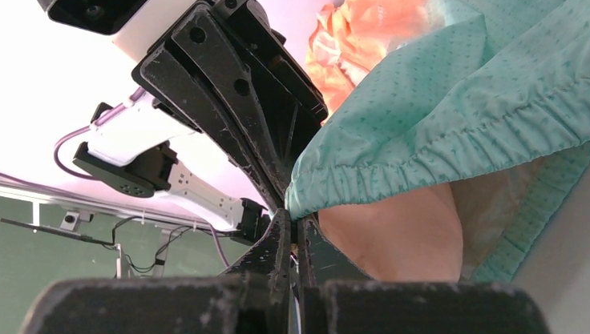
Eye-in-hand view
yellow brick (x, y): no yellow brick in view
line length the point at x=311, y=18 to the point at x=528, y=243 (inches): 30.6
